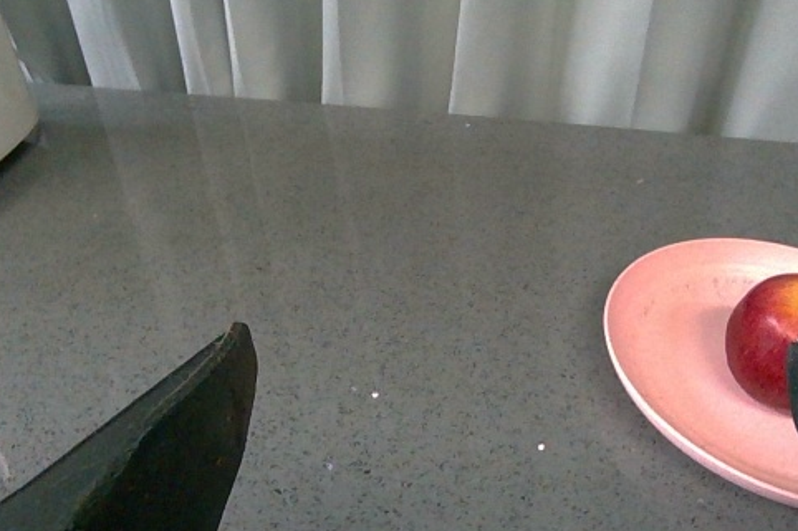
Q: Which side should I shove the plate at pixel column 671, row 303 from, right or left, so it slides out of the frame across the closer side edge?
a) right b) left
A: b
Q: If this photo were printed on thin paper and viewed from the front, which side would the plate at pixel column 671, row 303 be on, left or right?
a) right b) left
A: a
